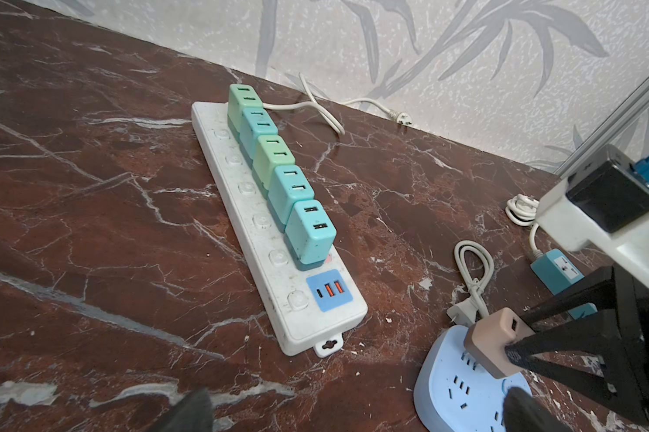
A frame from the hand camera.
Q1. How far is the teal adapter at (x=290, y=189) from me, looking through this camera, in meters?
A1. In this image, the depth of the teal adapter at (x=290, y=189) is roughly 0.255 meters.

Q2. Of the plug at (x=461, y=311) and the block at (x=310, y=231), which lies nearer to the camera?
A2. Of the plug at (x=461, y=311) and the block at (x=310, y=231), the camera is closer to the block.

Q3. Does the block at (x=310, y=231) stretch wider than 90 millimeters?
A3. No.

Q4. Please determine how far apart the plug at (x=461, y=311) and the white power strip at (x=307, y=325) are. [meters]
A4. As the crow flies, the plug at (x=461, y=311) to the white power strip at (x=307, y=325) is 0.180 meters.

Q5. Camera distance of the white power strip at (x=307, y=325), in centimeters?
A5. The z-distance from the camera to the white power strip at (x=307, y=325) is 23.4 centimeters.

